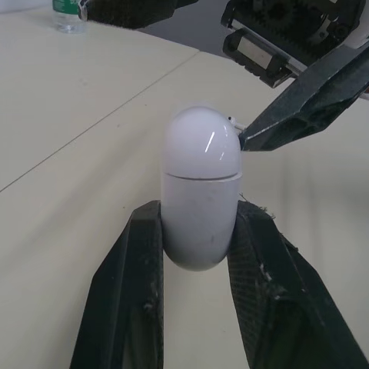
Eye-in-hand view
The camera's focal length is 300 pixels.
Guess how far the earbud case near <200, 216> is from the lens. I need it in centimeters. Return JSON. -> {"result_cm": 7.4}
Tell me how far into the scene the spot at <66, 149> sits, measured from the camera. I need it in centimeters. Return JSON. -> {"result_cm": 30.8}
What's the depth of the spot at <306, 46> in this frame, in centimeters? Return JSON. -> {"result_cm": 13.2}
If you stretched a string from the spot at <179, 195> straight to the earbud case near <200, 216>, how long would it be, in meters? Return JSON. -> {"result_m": 0.007}
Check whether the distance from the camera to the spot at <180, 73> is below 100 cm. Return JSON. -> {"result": true}
